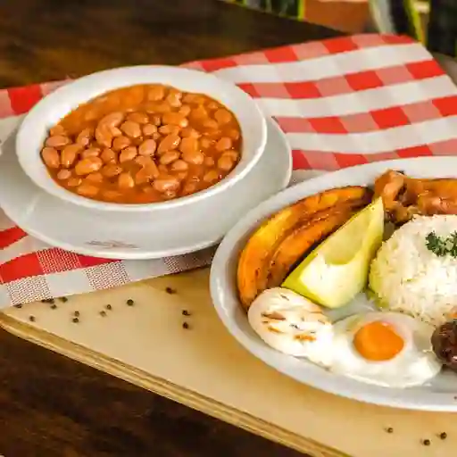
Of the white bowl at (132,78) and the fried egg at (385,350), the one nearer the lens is the fried egg.
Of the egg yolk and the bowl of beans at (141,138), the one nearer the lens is the egg yolk.
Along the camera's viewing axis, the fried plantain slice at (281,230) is 35.0 inches out.
